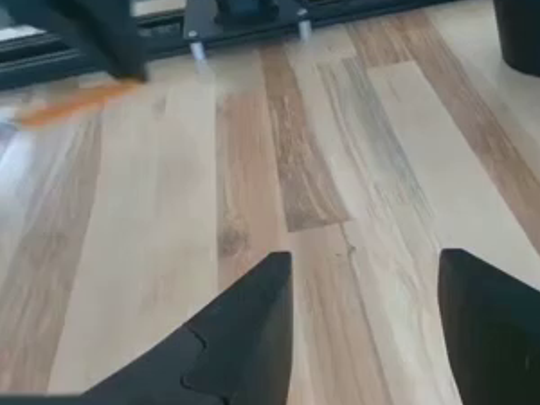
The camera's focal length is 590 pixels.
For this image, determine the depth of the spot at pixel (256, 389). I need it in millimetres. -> 72 millimetres
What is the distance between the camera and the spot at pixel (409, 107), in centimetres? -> 43.7 centimetres
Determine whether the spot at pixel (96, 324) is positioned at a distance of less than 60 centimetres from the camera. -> yes
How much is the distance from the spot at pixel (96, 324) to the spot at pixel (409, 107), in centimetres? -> 26.7 centimetres
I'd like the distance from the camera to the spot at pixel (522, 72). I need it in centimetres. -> 44.3 centimetres
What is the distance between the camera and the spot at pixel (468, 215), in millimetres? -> 337 millimetres
